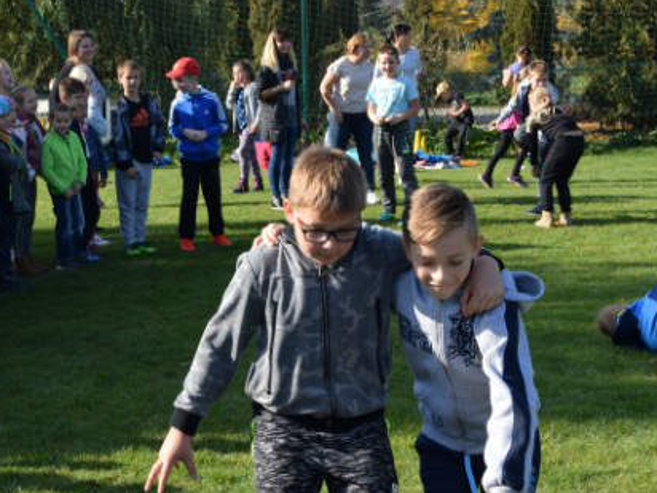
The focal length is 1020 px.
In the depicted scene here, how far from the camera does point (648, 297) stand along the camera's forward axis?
6.86 meters

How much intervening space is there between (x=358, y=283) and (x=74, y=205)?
7.23 m

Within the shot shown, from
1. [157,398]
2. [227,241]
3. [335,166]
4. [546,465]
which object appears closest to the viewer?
[335,166]

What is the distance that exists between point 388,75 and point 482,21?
1212 inches

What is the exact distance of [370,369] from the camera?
3113 millimetres

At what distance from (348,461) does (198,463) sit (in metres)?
2.02

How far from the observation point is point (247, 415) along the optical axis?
559cm

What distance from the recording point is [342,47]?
24.2 metres

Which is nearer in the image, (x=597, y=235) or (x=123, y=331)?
(x=123, y=331)

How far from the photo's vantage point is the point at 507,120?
1564cm

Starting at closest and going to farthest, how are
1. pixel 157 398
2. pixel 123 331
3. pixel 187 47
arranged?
pixel 157 398
pixel 123 331
pixel 187 47

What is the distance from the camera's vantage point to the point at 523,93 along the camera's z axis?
1495 centimetres

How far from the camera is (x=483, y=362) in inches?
115

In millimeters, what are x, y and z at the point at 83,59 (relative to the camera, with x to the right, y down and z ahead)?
(-2559, -1955, 10502)

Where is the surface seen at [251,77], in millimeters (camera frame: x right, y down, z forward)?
(-1120, -2445, 14707)

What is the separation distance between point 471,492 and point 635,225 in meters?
8.92

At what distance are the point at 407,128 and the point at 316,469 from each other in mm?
8798

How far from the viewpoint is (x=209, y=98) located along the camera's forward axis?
10.2 meters

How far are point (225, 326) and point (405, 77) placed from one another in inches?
360

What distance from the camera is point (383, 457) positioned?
10.2ft

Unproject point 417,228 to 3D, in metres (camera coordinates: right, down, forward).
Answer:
(0.25, -0.05, 2.93)

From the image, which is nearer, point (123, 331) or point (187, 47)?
point (123, 331)

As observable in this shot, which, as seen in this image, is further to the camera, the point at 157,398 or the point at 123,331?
the point at 123,331
